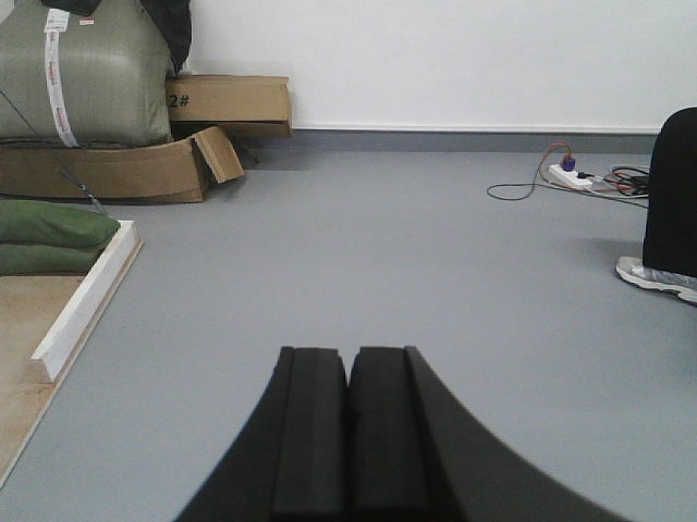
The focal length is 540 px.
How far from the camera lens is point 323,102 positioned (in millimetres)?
2501

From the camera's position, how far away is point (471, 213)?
209.8 centimetres

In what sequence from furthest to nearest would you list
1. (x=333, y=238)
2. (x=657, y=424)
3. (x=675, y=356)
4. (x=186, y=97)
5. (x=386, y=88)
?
(x=386, y=88)
(x=186, y=97)
(x=333, y=238)
(x=675, y=356)
(x=657, y=424)

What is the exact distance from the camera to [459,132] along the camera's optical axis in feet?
8.437

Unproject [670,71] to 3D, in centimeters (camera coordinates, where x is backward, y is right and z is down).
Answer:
(-241.9, 143.8, -76.3)

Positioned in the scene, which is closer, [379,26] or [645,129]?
[379,26]

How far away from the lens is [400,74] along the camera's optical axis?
2425 mm

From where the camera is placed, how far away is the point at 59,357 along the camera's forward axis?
1.324 m

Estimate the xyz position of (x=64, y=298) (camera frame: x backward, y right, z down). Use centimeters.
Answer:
(-157.3, -82.0, 16.5)

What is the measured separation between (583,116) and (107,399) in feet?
7.578

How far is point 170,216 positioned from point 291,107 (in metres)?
0.825

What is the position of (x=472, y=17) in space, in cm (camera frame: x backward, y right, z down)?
(-228.5, 52.4, -94.7)

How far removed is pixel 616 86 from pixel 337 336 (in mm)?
1865

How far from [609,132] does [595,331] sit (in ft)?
4.646

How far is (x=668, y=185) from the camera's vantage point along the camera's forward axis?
1.595 metres

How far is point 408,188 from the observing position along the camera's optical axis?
228.3cm

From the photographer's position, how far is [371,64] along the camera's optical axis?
2400 millimetres

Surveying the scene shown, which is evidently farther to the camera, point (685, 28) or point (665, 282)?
point (685, 28)

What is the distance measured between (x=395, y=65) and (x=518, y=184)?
0.754 meters

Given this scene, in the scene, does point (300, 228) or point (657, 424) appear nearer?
point (657, 424)

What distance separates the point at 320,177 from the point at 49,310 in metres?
1.202

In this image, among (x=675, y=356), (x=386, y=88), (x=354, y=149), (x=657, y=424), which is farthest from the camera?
(x=354, y=149)

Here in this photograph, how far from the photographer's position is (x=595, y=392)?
52.16 inches
